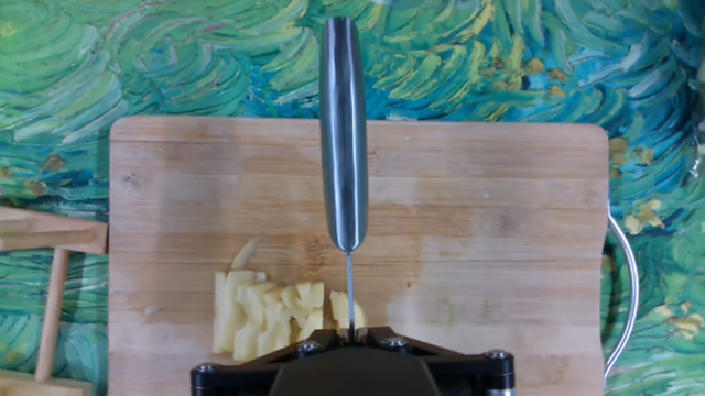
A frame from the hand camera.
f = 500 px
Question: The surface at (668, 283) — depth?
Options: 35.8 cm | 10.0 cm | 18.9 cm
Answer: 35.8 cm

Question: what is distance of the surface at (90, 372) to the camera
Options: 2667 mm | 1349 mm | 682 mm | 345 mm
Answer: 345 mm

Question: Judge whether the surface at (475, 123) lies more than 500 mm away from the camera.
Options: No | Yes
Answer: No

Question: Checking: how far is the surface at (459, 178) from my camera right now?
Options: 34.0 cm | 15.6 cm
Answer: 34.0 cm

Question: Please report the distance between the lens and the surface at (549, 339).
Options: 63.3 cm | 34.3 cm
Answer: 34.3 cm

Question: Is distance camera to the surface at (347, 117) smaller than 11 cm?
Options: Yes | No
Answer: No

